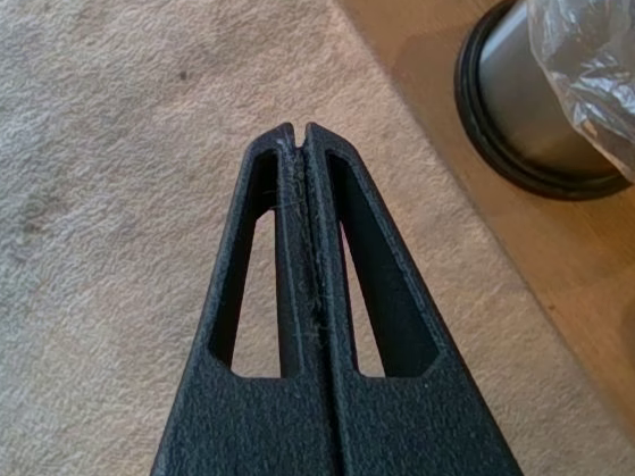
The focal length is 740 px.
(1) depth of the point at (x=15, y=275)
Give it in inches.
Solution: 26.7
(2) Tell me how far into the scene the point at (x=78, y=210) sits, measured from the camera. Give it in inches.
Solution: 27.6
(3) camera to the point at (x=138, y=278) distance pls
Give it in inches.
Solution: 27.5
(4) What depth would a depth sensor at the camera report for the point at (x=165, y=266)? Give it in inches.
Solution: 27.7
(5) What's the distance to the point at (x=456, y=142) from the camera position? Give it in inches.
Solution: 30.8
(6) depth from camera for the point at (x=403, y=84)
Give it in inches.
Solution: 31.0
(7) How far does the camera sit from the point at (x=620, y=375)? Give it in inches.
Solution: 29.8
